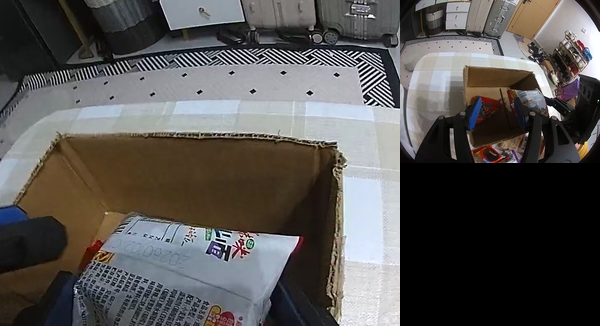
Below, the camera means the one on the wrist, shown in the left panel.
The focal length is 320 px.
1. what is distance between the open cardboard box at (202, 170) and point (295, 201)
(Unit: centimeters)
~6 cm
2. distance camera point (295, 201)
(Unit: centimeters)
Around 20 cm.
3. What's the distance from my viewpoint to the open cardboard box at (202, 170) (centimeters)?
Depth: 21 cm.
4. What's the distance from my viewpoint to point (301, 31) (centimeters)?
The depth is 132 cm.
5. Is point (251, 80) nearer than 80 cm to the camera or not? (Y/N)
N
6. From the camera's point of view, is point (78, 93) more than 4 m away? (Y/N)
N
